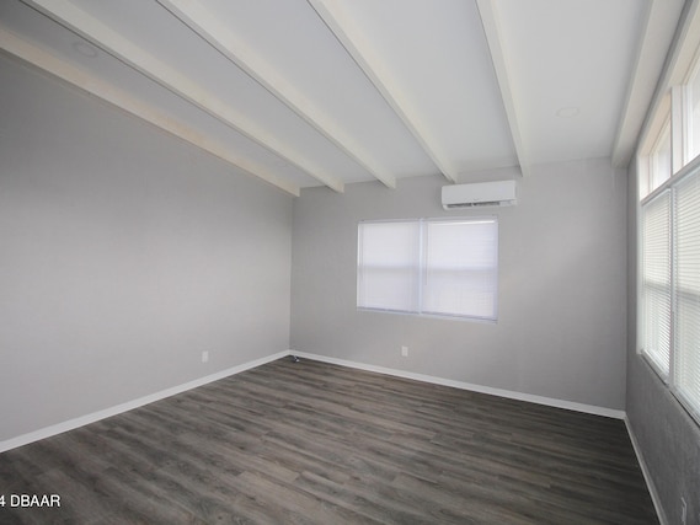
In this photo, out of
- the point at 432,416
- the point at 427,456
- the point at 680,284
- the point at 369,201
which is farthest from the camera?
the point at 369,201

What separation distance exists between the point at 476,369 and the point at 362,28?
11.6ft

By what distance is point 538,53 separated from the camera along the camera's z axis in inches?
80.5

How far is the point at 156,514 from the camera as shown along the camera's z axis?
6.39ft

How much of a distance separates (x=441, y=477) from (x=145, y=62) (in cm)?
364

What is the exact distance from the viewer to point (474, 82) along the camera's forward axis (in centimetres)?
244

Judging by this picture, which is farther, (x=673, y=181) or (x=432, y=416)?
(x=432, y=416)

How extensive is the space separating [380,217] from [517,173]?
1736 millimetres

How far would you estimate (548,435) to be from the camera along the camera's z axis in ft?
9.47

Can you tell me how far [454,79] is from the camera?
2420 mm

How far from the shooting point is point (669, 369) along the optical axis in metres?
1.83

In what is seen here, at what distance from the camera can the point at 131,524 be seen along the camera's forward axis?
74.0 inches

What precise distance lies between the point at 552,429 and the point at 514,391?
28.2 inches

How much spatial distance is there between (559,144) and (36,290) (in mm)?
4732

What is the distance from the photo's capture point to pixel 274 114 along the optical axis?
10.4 feet

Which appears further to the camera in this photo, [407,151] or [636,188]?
[407,151]

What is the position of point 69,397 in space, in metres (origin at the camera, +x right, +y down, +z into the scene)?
(-2.41, 1.16, 2.92)

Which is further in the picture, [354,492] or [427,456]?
[427,456]

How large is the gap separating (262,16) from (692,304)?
2809mm

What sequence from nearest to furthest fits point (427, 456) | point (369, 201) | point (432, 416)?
1. point (427, 456)
2. point (432, 416)
3. point (369, 201)

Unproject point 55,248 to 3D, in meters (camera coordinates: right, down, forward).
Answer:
(-2.46, -0.11, 2.85)

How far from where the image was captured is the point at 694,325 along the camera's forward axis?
1.59 metres

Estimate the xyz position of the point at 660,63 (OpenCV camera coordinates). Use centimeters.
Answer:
(172, -111, 184)
